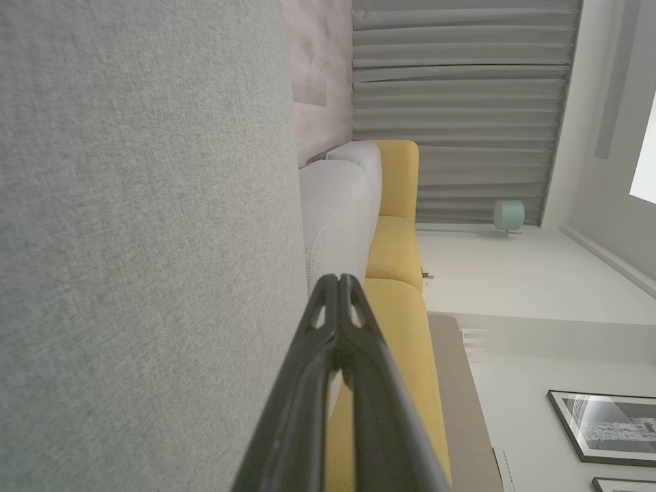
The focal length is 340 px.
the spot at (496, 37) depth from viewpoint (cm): 299.1
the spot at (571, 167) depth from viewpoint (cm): 316.4
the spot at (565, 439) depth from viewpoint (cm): 142.0
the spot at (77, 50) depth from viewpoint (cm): 11.7
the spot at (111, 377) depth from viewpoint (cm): 13.2
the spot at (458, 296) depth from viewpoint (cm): 215.7
